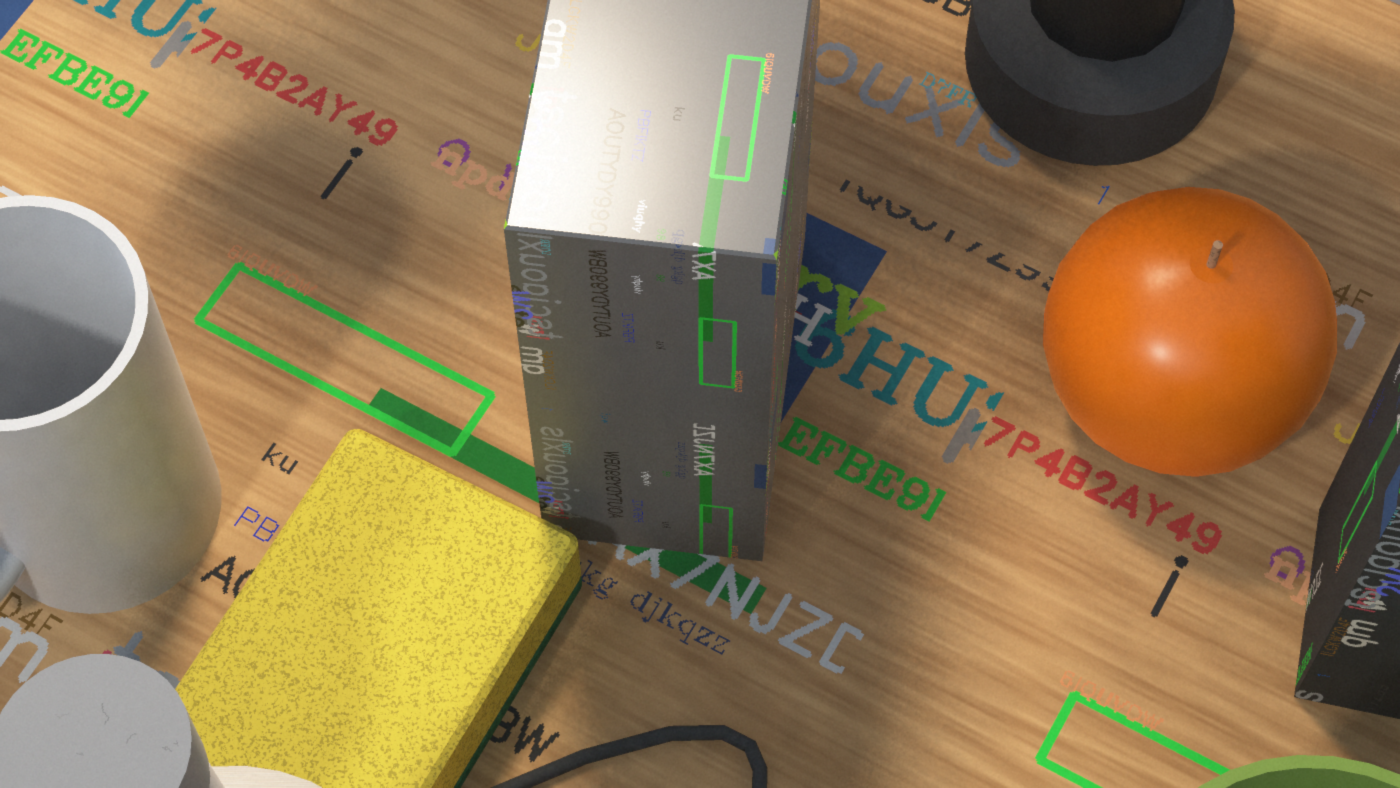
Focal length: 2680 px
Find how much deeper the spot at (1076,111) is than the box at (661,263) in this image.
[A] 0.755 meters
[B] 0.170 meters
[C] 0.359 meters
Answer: B
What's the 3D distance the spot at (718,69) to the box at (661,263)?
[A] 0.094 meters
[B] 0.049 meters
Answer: B
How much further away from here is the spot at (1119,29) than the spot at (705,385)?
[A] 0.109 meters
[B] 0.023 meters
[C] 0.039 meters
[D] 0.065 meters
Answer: A
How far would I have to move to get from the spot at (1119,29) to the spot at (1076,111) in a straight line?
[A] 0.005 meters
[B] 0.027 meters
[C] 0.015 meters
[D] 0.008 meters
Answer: B
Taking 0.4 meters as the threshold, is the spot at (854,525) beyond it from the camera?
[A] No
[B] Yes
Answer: B
